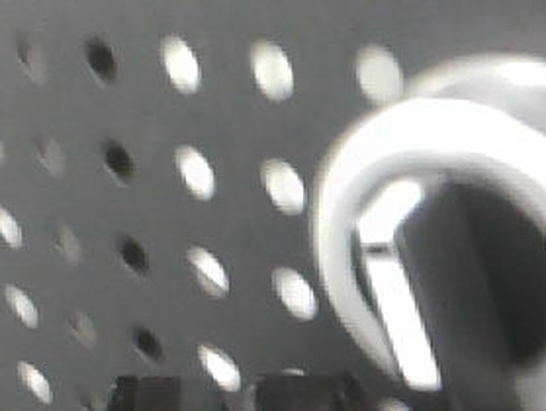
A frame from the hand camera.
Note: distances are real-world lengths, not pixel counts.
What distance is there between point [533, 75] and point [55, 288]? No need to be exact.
10 centimetres.
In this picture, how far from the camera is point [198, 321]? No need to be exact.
16 centimetres.
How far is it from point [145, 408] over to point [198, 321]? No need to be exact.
6 centimetres.
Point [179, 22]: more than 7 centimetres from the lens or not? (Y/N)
Y.
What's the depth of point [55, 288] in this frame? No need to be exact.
18 centimetres.
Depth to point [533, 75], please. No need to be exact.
12 centimetres.
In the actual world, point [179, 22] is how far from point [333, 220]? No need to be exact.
4 centimetres.
